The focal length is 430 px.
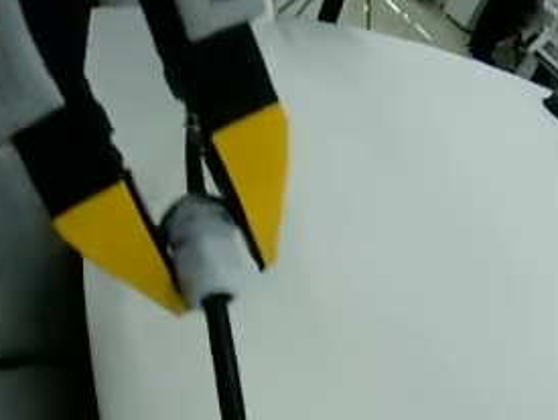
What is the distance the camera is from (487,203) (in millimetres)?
389

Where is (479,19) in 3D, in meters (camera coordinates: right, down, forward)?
(1.764, -1.809, 3.313)

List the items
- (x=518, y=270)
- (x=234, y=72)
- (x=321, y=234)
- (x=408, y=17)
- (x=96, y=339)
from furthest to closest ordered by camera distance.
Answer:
(x=408, y=17)
(x=518, y=270)
(x=321, y=234)
(x=96, y=339)
(x=234, y=72)

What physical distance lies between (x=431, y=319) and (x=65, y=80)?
260 mm

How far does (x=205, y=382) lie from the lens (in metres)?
0.203

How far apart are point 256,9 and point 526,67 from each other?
375.2 centimetres

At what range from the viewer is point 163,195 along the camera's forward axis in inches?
10.97

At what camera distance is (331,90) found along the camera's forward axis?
43.9 centimetres

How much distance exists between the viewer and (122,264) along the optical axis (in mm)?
106

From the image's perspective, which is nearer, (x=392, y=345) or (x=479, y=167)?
(x=392, y=345)

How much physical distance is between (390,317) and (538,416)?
0.138 metres

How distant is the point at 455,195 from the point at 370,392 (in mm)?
226

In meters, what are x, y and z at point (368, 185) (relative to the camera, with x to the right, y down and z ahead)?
(0.072, -0.021, 0.346)

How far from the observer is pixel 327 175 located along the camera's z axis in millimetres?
340

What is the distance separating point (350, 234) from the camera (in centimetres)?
30.3

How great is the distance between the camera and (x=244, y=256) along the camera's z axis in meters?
0.124

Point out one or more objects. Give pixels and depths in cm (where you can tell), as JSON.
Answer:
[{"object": "gland", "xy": [201, 248], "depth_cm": 11.4}, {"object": "cable", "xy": [228, 392]}]

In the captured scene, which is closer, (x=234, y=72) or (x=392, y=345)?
(x=234, y=72)
